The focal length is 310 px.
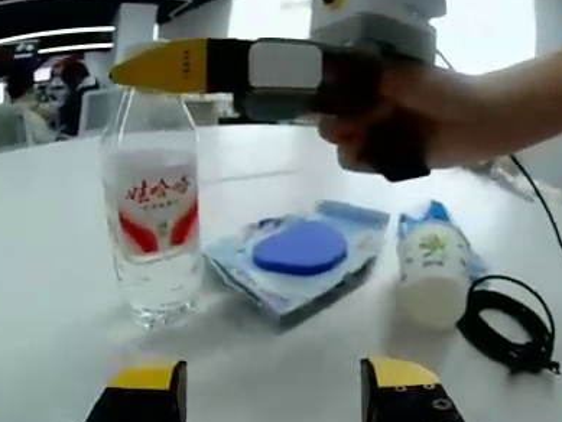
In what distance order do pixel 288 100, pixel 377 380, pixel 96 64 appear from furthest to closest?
pixel 96 64, pixel 288 100, pixel 377 380

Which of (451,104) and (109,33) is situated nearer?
(451,104)

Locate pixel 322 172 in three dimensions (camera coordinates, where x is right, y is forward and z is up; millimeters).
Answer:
(84, 609, 77)

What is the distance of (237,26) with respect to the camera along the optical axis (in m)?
3.907

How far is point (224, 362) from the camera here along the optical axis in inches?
6.64

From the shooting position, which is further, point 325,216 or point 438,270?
point 325,216

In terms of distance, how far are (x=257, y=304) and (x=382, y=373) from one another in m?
0.123

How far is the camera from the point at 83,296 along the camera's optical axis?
197 mm

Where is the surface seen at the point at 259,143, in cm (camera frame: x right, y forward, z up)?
(-5.7, 82.1, 18.3)

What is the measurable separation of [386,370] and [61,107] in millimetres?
2443

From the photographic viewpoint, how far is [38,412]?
0.327 feet

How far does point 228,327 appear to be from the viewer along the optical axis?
0.649ft

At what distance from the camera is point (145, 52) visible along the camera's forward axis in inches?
4.58

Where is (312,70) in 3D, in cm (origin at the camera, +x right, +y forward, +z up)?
(1.5, 12.8, 6.4)

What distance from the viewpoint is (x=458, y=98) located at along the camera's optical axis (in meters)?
0.150

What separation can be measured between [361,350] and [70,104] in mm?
2343

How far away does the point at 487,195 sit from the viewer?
679 mm

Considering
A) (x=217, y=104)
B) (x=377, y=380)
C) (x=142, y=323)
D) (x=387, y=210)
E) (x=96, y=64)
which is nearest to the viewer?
(x=377, y=380)

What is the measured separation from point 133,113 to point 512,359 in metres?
0.299

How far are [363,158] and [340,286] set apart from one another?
0.118m

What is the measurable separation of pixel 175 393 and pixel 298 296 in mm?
150

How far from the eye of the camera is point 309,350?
18.6 cm

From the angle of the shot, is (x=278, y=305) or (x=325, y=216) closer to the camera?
(x=278, y=305)
